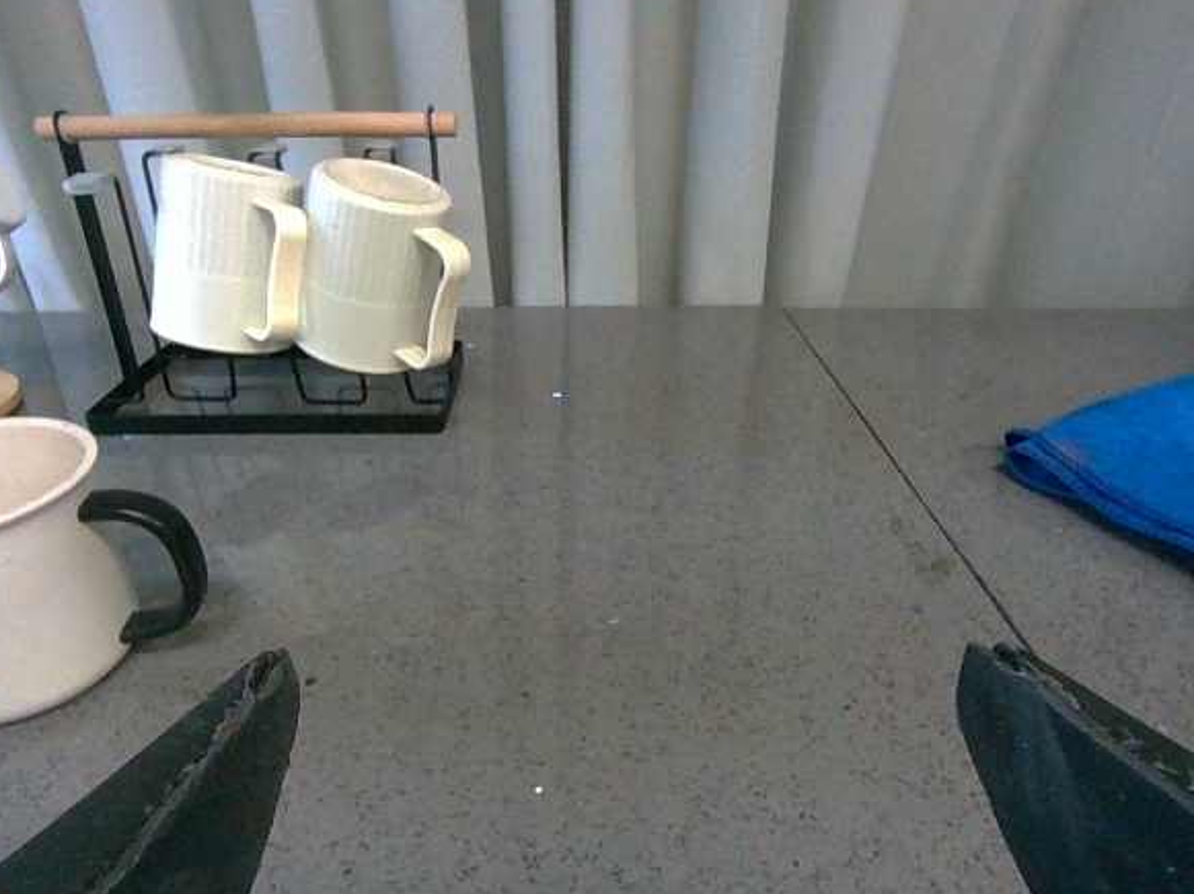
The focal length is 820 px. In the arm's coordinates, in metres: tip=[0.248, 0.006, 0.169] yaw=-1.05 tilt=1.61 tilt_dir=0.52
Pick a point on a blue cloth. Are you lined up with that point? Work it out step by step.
Blue cloth: pixel (1114, 457)
Going straight down, the gripper lands: below the image
Offset right in the image: about 0.289 m
Offset up in the image: about 0.303 m
Image right, in the arm's axes = (cos(yaw), sin(yaw)) = (cos(-1.05), sin(-1.05)) = (0.498, -0.867)
Image up, in the arm's axes = (-sin(yaw), cos(yaw)) = (0.867, 0.498)
Move = offset right * image right + offset up * image up = 0.289 * (0.498, -0.867) + 0.303 * (0.867, 0.498) = (0.407, -0.100) m
Goal = tip + move = (0.248, 0.006) + (0.407, -0.100) = (0.655, -0.094) m
Distance to move = sqrt(0.407^2 + (-0.100)^2) = 0.419 m
Lined up (within 0.02 m)? 0.419 >= 0.02, so no
